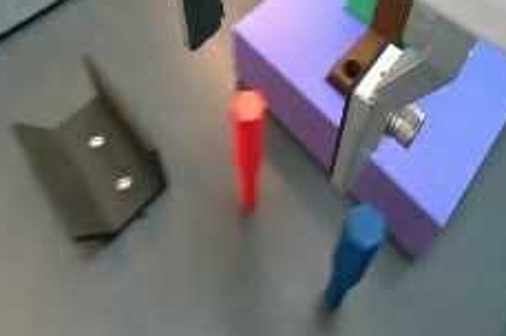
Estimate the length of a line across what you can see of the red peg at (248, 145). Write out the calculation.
True size: about 9.9 cm
Endpoints: (248, 91), (248, 208)
Size in pixels = 208 - 91 = 117 px
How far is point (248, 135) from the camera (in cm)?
24.5
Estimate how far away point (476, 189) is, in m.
0.327
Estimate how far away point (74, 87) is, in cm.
38.4
